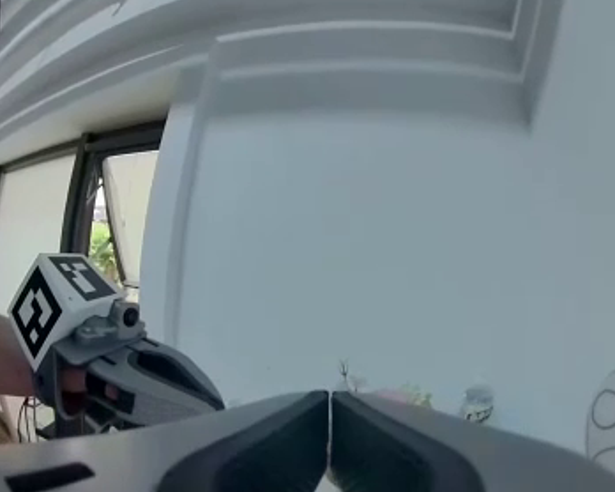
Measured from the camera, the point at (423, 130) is 615 mm away.
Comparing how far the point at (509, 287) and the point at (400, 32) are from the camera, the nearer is the point at (509, 287).
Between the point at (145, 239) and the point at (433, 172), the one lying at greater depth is the point at (145, 239).
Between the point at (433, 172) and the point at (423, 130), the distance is 117 mm.
